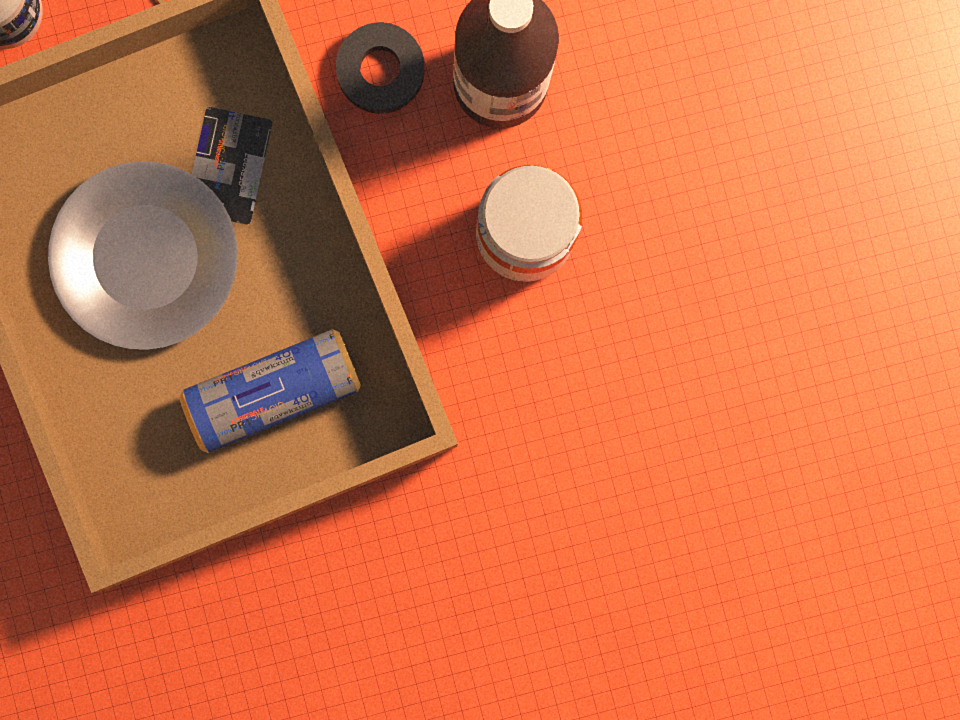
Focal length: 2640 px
Measured from the camera, the plate located at 142,255 is 2.09 meters away.
The distance separating the can located at 269,391 and pixel 193,209 is roughly 0.16 meters.
The camera's distance to pixel 173,607 comes out to 2.08 meters.
The distance between the lens and the card located at 232,159 is 2.10 meters.
